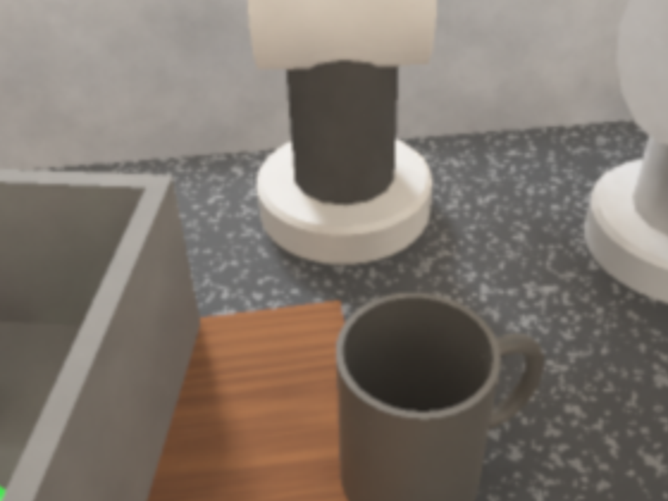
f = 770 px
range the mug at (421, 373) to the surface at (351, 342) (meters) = 0.061
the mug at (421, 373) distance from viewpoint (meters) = 0.420
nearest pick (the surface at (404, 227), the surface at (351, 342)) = surface at (351, 342)
